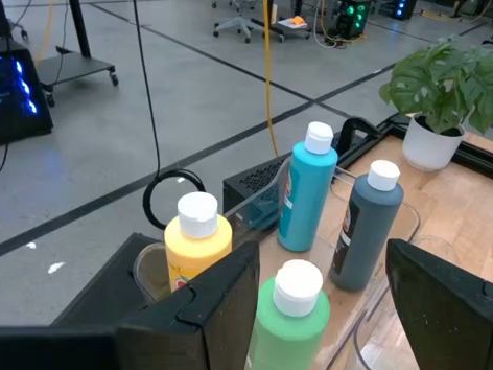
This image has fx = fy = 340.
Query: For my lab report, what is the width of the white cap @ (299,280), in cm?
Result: 2.6
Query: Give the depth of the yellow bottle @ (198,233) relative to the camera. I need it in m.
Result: 0.233
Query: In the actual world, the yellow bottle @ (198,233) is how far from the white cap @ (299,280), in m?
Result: 0.081
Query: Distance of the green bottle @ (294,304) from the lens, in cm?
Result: 19.3
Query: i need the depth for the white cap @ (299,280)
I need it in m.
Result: 0.195
